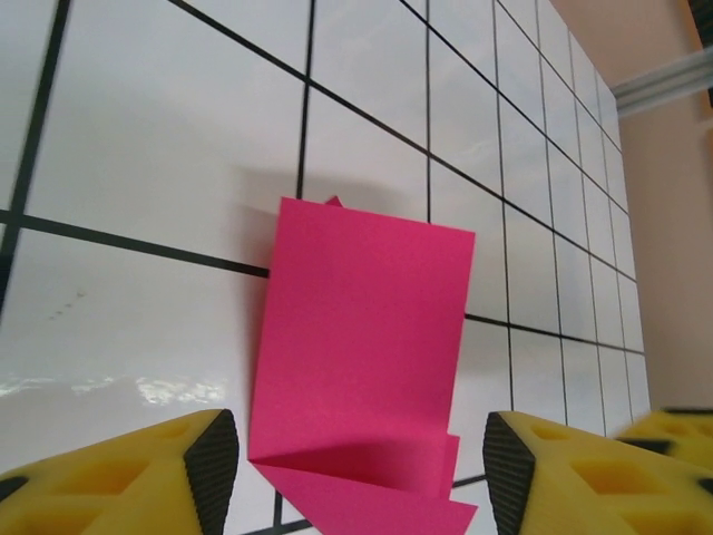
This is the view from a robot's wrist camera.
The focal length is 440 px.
Pick the nearer of pixel (323, 38) and pixel (124, 59). Pixel (124, 59).
Report the depth value at pixel (554, 330). Measure in centimeters. No need to be exact. Write numbers in words. Thirty-nine centimetres.
Is it pixel (516, 388) or pixel (648, 129) that's farther from the camera? Pixel (648, 129).
Need to know how much deeper pixel (707, 206) is than pixel (321, 469). Measure in centimeters. No need to be exact. Write numbers in words. Forty-six centimetres.
Any idea how far pixel (516, 388) is from pixel (321, 469), in centimeters? No need to be exact. Write numbers in words. Twenty centimetres.
